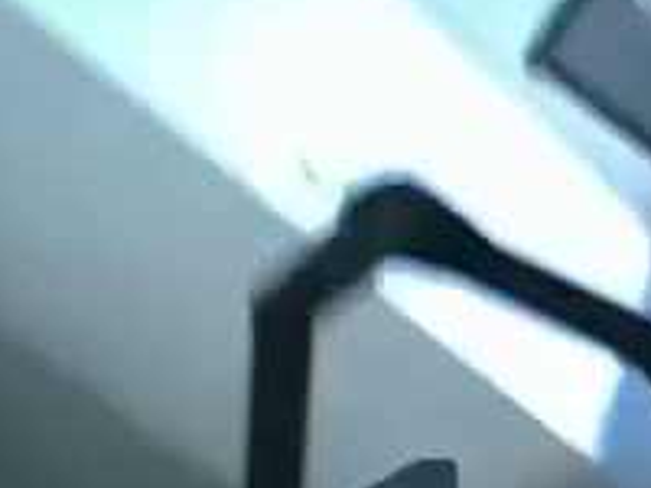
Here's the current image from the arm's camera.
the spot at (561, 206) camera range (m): 3.24
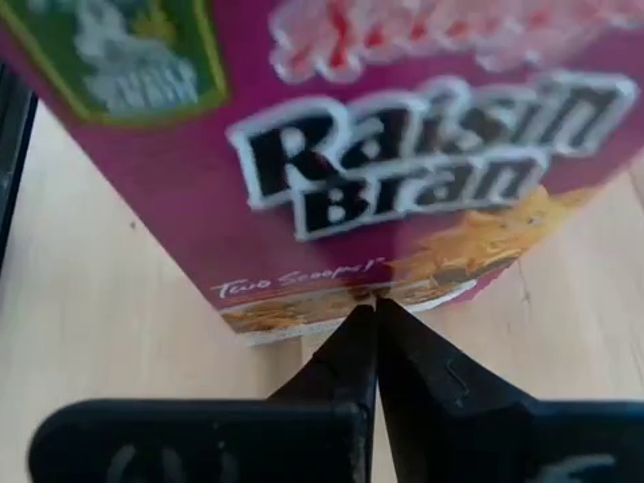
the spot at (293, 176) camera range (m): 0.06
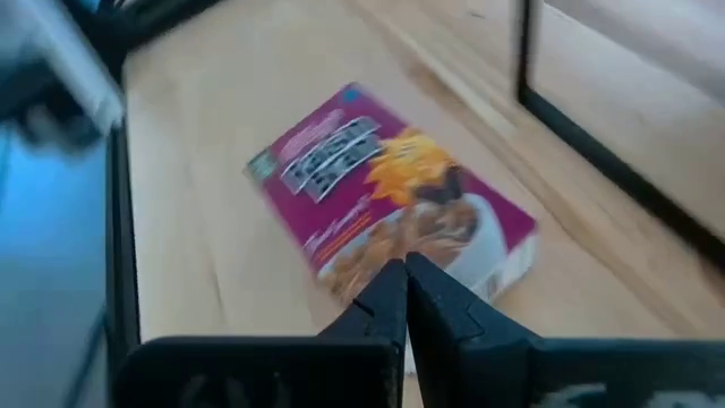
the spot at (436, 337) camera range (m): 0.07
